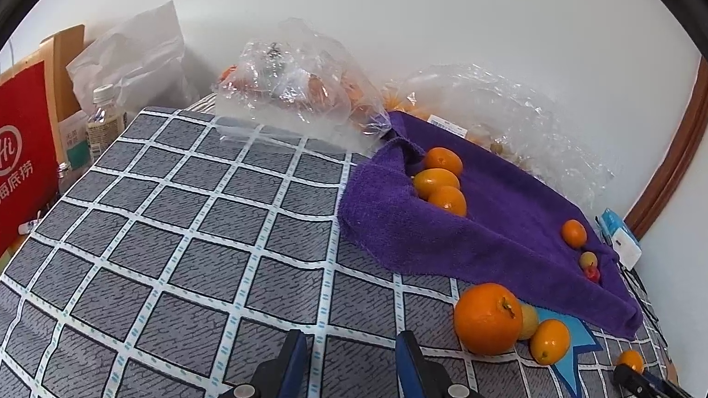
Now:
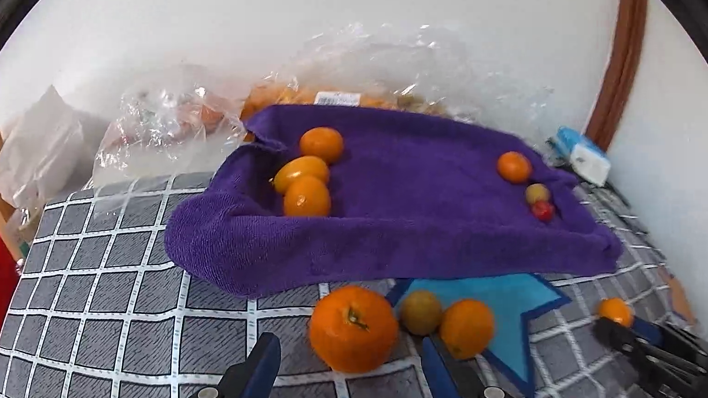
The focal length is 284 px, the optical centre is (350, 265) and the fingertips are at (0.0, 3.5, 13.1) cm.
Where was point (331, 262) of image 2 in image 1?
[467, 264]
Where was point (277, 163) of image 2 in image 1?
[413, 165]
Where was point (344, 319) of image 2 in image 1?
[499, 307]
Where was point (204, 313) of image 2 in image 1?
[354, 274]
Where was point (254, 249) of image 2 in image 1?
[430, 231]
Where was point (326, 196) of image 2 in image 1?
[465, 208]
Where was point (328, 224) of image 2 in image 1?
[482, 232]
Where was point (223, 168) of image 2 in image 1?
[384, 151]
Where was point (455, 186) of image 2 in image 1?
[534, 235]
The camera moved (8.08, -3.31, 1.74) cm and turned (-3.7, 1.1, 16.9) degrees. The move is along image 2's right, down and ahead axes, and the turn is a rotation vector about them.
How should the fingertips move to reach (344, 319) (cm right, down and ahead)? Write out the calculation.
Same point in image 1: (499, 307)
Lens distortion: too large to triangulate
Depth ~ 11.9 cm
Right of the camera = (x - centre x) * depth / focal length = (344 - 350) * 11.9 / 284 = -0.3 cm
Down from the camera = (y - centre y) * depth / focal length = (319 - 265) * 11.9 / 284 = 2.3 cm
Offset = (right, down, depth) - fingertips = (-0.3, 2.3, 11.9) - (0.0, 3.5, 13.1) = (-0.3, -1.2, -1.2) cm
Would the fingertips close on that exact spot? maybe
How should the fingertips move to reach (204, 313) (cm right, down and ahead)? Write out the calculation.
Same point in image 1: (354, 274)
Lens distortion: too large to triangulate
Depth ~ 14.3 cm
Right of the camera ~ -8.2 cm
Down from the camera ~ 2.7 cm
Offset = (right, down, depth) - fingertips = (-8.2, 2.7, 14.3) - (0.0, 3.5, 13.1) = (-8.2, -0.8, 1.2) cm
Would the fingertips close on that exact spot? no
